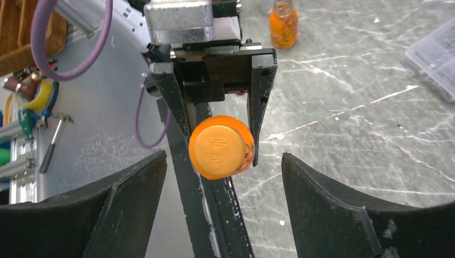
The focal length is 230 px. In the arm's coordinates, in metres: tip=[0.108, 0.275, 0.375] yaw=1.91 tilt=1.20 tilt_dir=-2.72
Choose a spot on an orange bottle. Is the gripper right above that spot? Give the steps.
Orange bottle: pixel (221, 142)
Going straight down, the gripper lands at: (231, 163)
Gap right in the picture ~ -0.006 m
Gap up in the picture ~ 0.015 m
Picture right, in the arm's axes = (cos(yaw), sin(yaw)) = (cos(1.91), sin(1.91)) = (-0.333, 0.943)
Picture up, in the arm's axes = (-sin(yaw), cos(yaw)) = (-0.943, -0.333)
Move = gap right * picture right + gap up * picture up = -0.006 * (-0.333, 0.943) + 0.015 * (-0.943, -0.333) = (-0.012, -0.011) m
Goal = tip + move = (0.108, 0.275) + (-0.012, -0.011) = (0.096, 0.264) m
Length of the move = sqrt((-0.012)**2 + (-0.011)**2) = 0.016 m
Lined up (within 0.02 m)? 0.016 < 0.02, so yes
